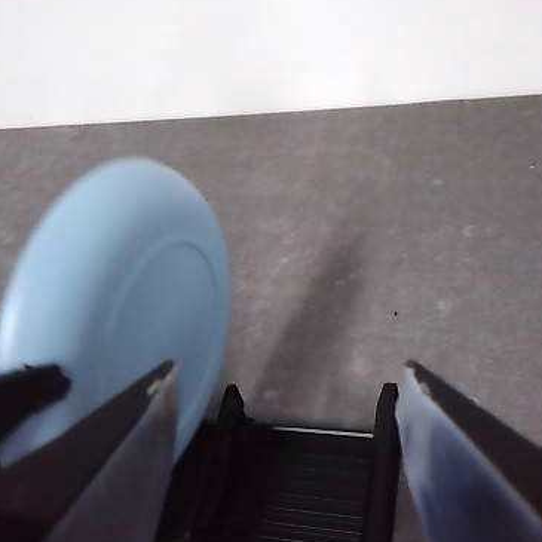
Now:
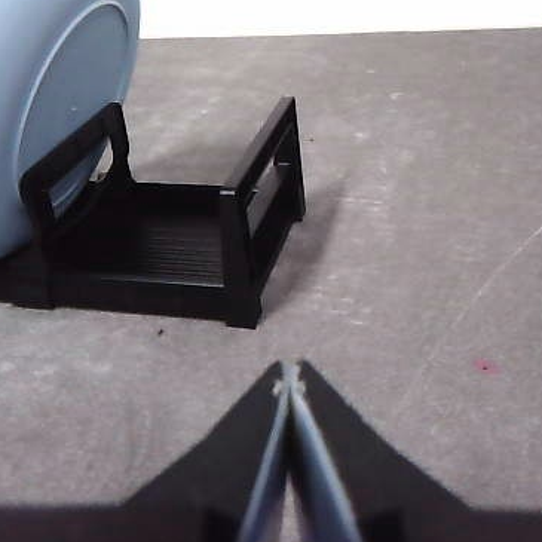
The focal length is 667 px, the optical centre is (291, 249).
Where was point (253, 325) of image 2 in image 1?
out of view
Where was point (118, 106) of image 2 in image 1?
[233, 388]
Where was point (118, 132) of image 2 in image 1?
[236, 405]
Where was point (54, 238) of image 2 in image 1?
[208, 541]
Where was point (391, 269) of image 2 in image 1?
hidden
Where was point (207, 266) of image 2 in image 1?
[337, 537]
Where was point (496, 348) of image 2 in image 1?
out of view
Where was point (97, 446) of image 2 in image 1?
out of view
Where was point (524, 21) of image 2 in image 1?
out of view
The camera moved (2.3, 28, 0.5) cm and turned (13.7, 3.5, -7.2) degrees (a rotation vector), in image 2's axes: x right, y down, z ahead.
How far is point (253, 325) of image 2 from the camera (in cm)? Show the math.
Same point in image 1: out of view, so can't triangulate
Estimated depth ≈ 33.9 cm
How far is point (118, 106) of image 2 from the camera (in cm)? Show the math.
Same point in image 1: (233, 388)
Lens distortion: small
With the camera's turn undone = (233, 388) rotated by (-13.7, -3.5, 7.2) degrees = (156, 556)
Shift in y = 556 - 106 = 450 px
Pixels from centre = 556 - 249 = 307 px
Depth = (focal length × move down - pixels from centre × move ahead) / shift = (667 × 28 - 307 × 0.5) / 450 = (18676 - 153.5) / 450 = 18522.5 / 450 = 41.2 cm
